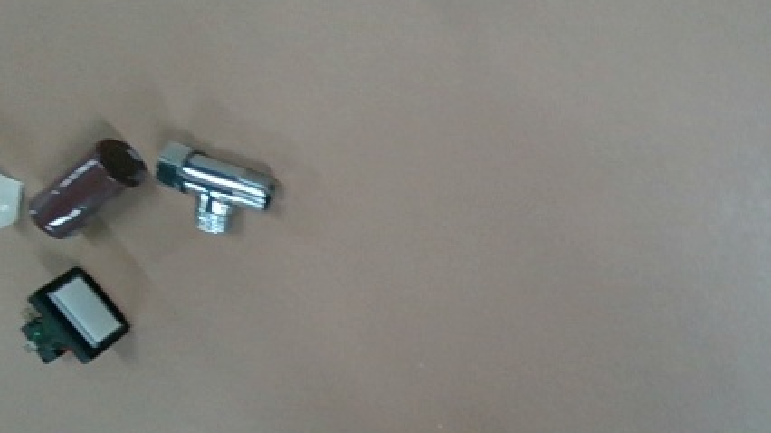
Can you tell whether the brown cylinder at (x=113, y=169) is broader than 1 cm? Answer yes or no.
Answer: yes
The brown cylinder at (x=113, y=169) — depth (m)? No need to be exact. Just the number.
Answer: 0.36
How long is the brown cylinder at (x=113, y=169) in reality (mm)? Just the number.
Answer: 65
